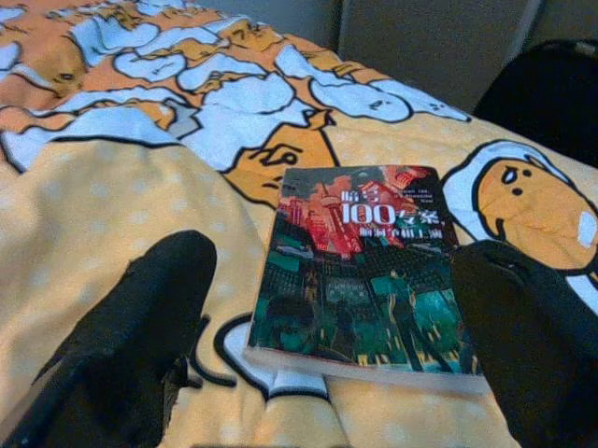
Not the pixel distance, the real one: how far is pixel (202, 24) from pixel (479, 302)?

31.4 inches

Estimate how far from the lens pixel (37, 348) is.

6.8 inches

What's the camera's distance to pixel (362, 378)?

8.5 inches

Distance of pixel (192, 123) from the lens?

16.8 inches

